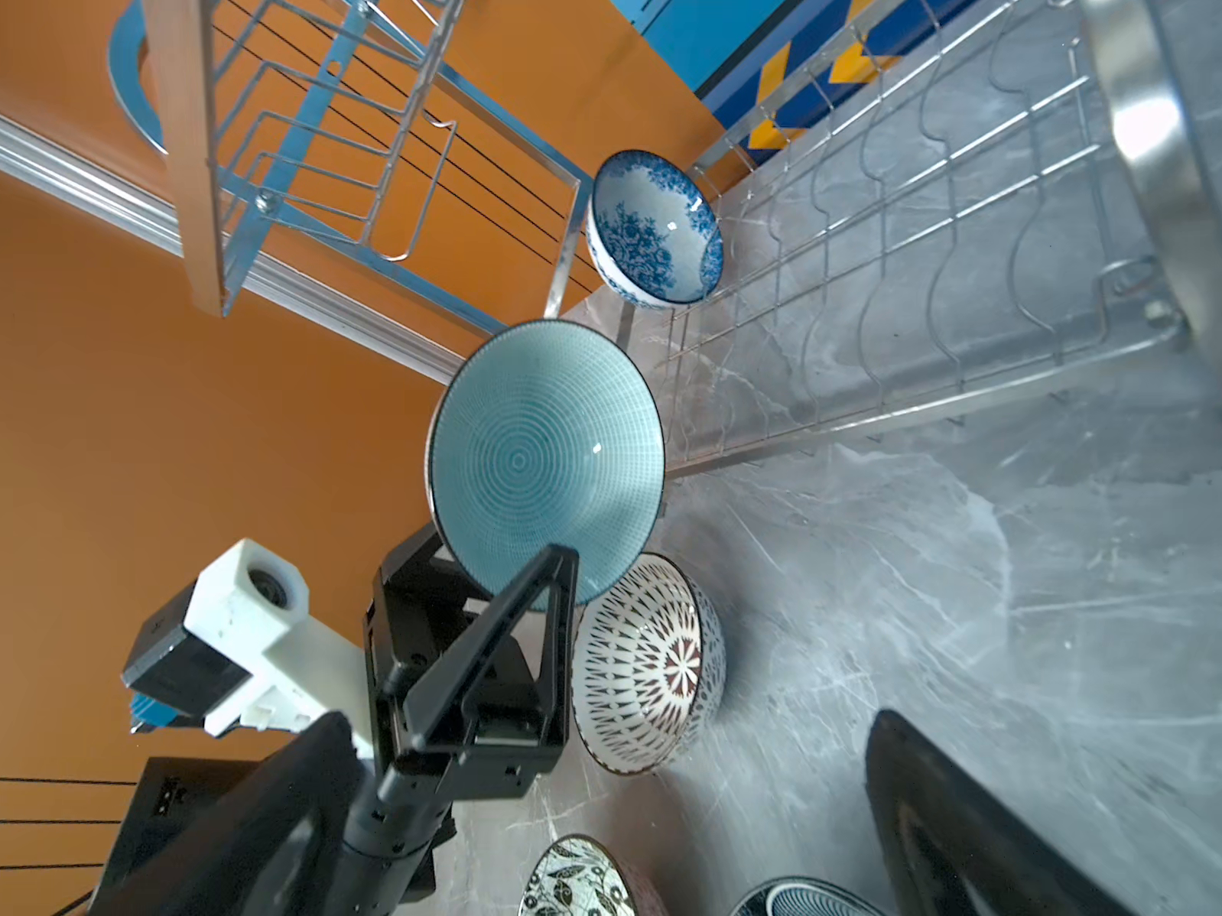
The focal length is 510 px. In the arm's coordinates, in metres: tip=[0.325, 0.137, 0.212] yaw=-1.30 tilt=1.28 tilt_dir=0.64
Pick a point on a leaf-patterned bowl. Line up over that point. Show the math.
Leaf-patterned bowl: at (581, 882)
Spot straight below the gripper: (1014, 808)
Gap right in the image ≈ -0.233 m
Gap up in the image ≈ -0.027 m
Image right, in the arm's axes = (cos(yaw), sin(yaw)) = (cos(-1.30), sin(-1.30)) = (0.267, -0.964)
Image up, in the arm's axes = (-sin(yaw), cos(yaw)) = (0.964, 0.267)
Move = gap right * image right + gap up * image up = -0.233 * (0.267, -0.964) + (-0.027) * (0.964, 0.267) = (-0.088, 0.217) m
New position = tip + move = (0.325, 0.137) + (-0.088, 0.217) = (0.237, 0.354) m
Length of the move = sqrt((-0.088)^2 + 0.217^2) = 0.234 m
Lined up to begin with (within 0.02 m)? 0.234 >= 0.02, so no
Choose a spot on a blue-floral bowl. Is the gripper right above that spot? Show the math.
Blue-floral bowl: at (652, 222)
Spot straight below the gripper: (1014, 808)
Gap right in the image ≈ -0.085 m
Gap up in the image ≈ 0.391 m
Image right, in the arm's axes = (cos(yaw), sin(yaw)) = (cos(-1.30), sin(-1.30)) = (0.267, -0.964)
Image up, in the arm's axes = (-sin(yaw), cos(yaw)) = (0.964, 0.267)
Move = gap right * image right + gap up * image up = -0.085 * (0.267, -0.964) + 0.391 * (0.964, 0.267) = (0.354, 0.186) m
New position = tip + move = (0.325, 0.137) + (0.354, 0.186) = (0.679, 0.323) m
Length of the move = sqrt(0.354^2 + 0.186^2) = 0.400 m
Lined up (within 0.02 m)? 0.400 >= 0.02, so no
